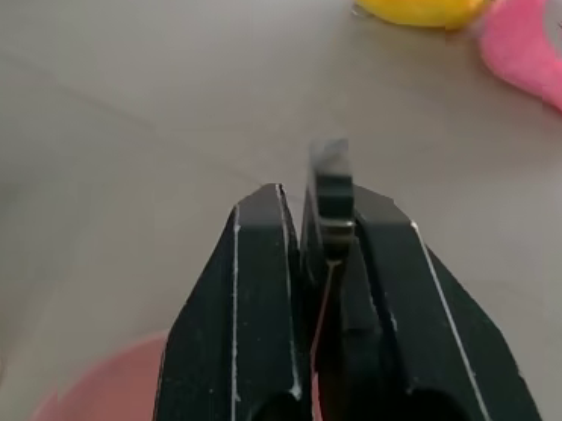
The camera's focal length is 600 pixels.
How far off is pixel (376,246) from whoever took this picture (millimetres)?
74
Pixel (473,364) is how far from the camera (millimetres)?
63
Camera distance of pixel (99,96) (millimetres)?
359
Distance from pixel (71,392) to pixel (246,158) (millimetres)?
161
